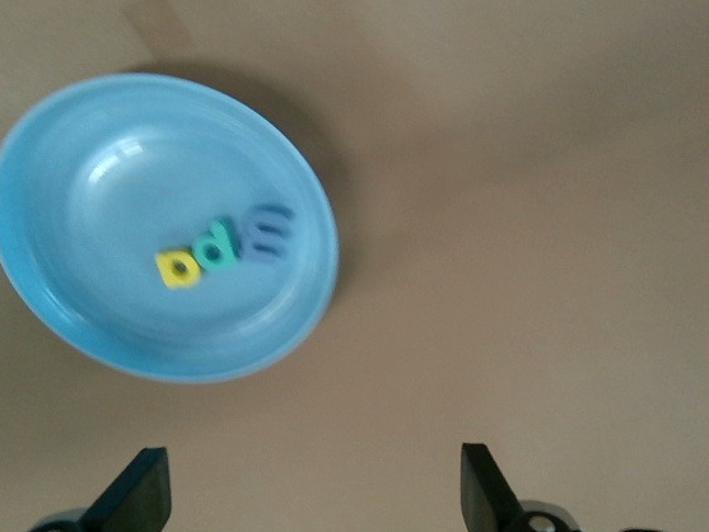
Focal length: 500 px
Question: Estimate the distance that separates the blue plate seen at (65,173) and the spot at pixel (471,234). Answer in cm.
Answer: approx 24.8 cm

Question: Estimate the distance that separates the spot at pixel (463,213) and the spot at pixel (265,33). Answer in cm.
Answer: approx 15.6 cm

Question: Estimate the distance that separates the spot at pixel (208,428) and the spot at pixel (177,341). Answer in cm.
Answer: approx 9.2 cm

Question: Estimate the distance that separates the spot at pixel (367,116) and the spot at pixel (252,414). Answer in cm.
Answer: approx 24.2 cm

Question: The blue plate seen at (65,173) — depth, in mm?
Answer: Around 281 mm.

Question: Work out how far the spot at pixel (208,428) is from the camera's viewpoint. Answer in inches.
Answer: Somewhere near 15.3 in.

